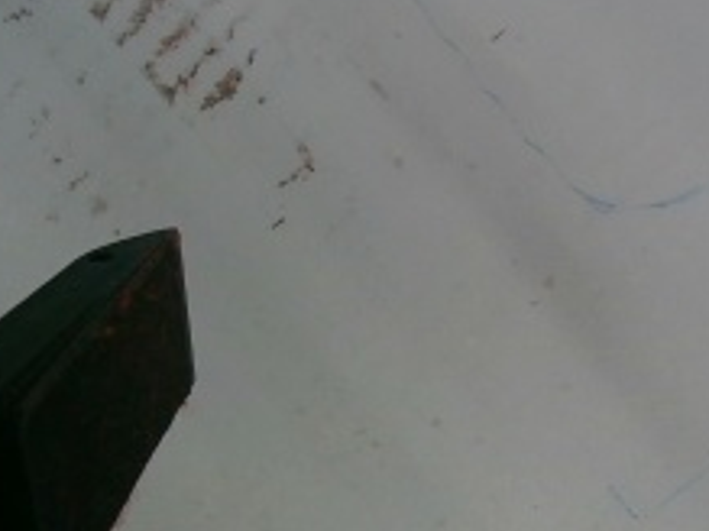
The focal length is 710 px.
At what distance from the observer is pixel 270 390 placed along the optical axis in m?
0.226

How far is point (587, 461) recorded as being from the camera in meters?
0.215

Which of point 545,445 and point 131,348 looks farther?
point 545,445

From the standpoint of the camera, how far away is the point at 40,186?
226mm

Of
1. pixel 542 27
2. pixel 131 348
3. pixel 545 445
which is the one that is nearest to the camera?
pixel 131 348

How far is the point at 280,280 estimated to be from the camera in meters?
0.220

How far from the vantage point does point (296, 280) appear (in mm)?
219

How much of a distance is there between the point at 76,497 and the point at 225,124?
155 millimetres

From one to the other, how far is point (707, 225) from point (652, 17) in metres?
0.063

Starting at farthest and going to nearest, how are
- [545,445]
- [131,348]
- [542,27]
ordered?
[545,445], [542,27], [131,348]

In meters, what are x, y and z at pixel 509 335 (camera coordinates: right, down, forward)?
(0.048, 0.021, 0.212)

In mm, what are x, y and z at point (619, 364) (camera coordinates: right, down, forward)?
(81, 30, 208)

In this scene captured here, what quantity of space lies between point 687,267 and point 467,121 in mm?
79

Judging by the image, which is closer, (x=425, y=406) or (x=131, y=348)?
(x=131, y=348)

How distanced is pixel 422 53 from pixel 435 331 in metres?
0.083

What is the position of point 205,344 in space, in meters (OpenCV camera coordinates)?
(-0.045, 0.024, 0.227)

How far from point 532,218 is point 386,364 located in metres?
0.063

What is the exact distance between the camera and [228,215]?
21.8cm

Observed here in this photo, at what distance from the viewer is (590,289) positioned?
206 millimetres

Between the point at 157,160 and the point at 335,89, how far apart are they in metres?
0.058

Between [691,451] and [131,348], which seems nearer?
[131,348]

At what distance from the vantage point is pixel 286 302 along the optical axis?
0.221 meters

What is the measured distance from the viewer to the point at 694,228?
19.8 cm
